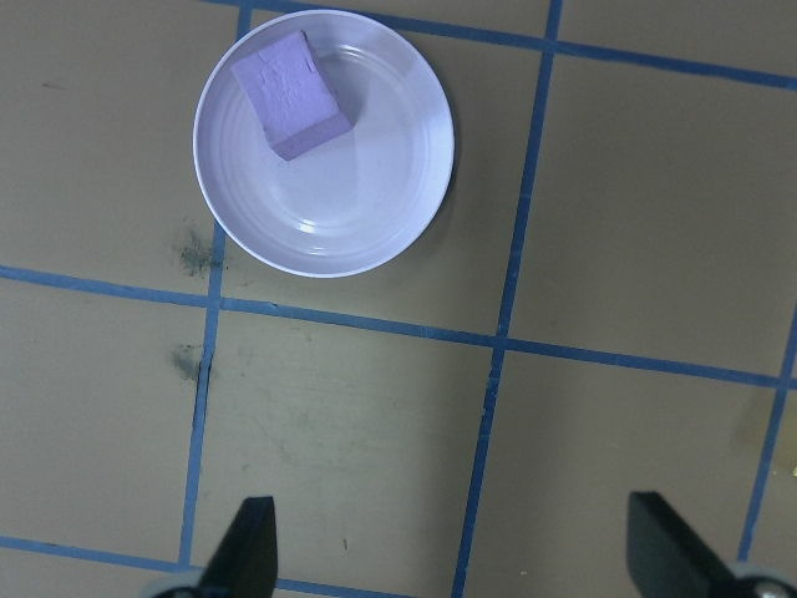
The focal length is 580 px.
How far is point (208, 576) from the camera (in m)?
0.110
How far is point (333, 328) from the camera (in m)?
0.480
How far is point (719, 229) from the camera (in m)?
0.468
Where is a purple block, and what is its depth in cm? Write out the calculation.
Position in the image: (280, 77)
Edges: (265, 47), (315, 145)
Size in pixels = √((315 − 265)² + (145 − 47)²) = 110 px
Real size ≈ 7.5 cm
Depth = focal length × real size / size in pixels = 580 × 7.5 / 110 = 39.5 cm
